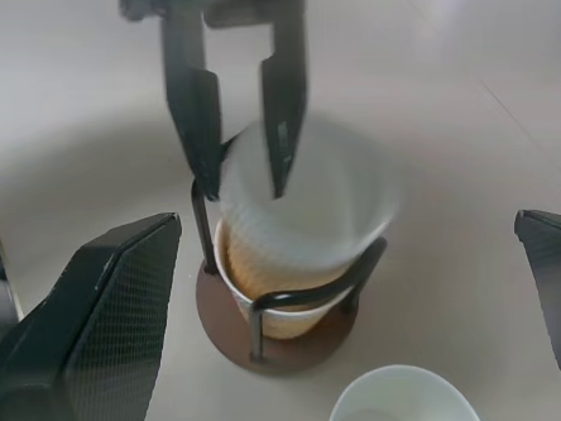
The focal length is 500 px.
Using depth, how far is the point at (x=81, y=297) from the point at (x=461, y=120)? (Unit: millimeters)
395 mm
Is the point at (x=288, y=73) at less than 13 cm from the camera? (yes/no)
no
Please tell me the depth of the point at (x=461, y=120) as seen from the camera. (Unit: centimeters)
40.9 cm
